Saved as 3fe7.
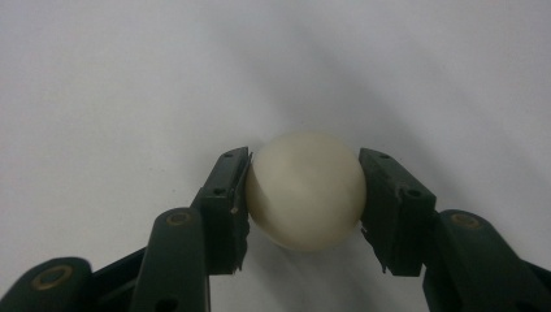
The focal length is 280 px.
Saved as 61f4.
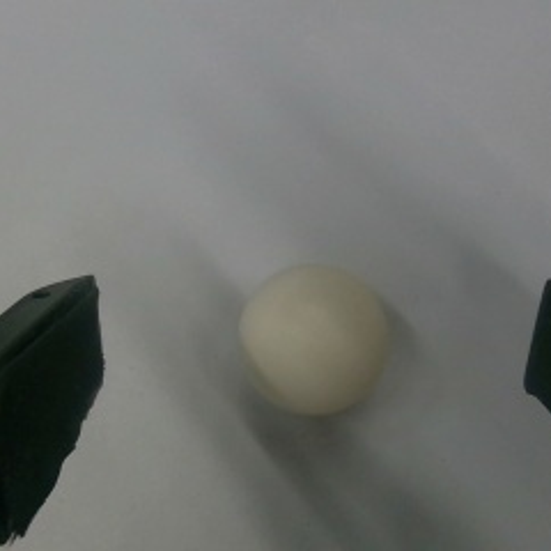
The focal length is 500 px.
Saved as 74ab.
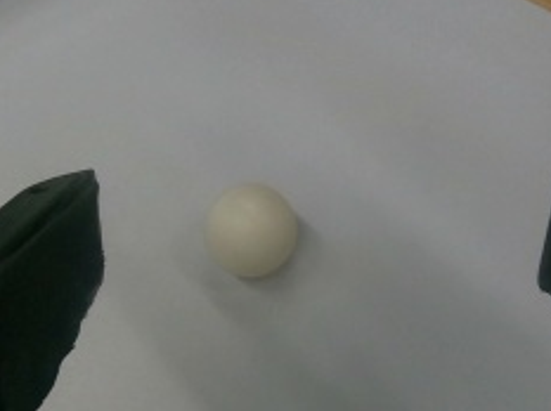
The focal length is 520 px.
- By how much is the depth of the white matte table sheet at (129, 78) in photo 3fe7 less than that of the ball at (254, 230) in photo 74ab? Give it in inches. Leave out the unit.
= 3.1
